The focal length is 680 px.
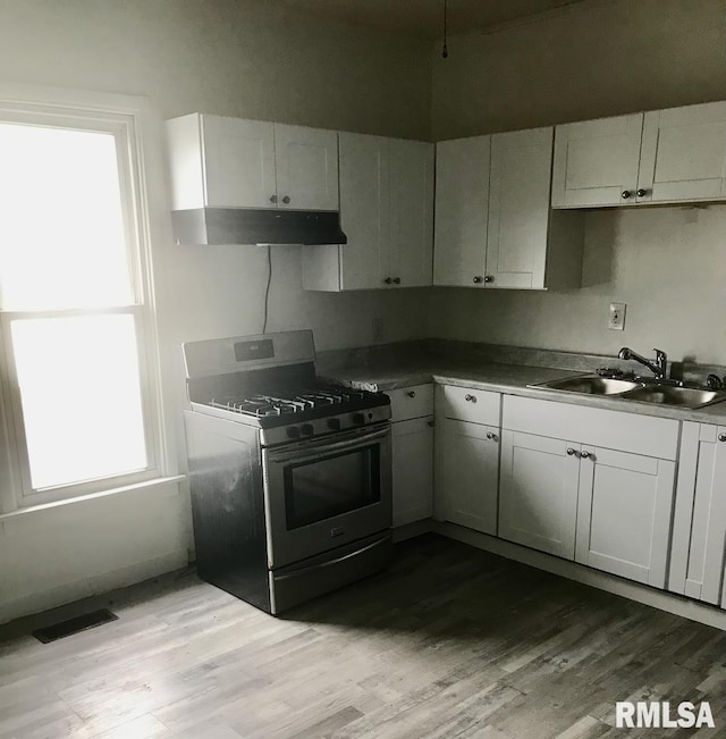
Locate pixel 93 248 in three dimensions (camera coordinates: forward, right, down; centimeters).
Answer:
(302, -119, -54)

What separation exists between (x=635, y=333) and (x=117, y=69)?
2.69 m

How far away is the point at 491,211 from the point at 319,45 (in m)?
1.27

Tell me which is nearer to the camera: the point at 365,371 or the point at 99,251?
the point at 99,251

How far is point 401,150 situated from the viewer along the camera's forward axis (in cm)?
361

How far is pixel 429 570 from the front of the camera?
3320mm

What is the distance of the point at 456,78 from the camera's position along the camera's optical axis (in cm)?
405

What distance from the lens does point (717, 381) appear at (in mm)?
3041

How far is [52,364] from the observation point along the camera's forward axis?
2.96 m

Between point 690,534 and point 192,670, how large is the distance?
2.00 meters

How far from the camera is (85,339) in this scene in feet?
9.96

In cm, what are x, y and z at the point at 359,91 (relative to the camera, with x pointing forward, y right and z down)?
(385, -2, -156)

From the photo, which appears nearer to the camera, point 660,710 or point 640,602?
point 660,710

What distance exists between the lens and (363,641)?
8.90 ft

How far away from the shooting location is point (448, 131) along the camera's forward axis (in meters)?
4.14

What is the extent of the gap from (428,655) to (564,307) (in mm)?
1958

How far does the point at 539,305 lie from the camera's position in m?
3.78

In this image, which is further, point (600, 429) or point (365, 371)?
point (365, 371)

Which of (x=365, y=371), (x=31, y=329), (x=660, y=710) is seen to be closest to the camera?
(x=660, y=710)

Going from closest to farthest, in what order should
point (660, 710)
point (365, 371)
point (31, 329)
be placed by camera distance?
point (660, 710) < point (31, 329) < point (365, 371)

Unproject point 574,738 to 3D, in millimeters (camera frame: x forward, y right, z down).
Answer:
(2150, 665, 1158)

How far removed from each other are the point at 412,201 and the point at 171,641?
2449mm

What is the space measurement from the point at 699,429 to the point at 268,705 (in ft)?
6.18
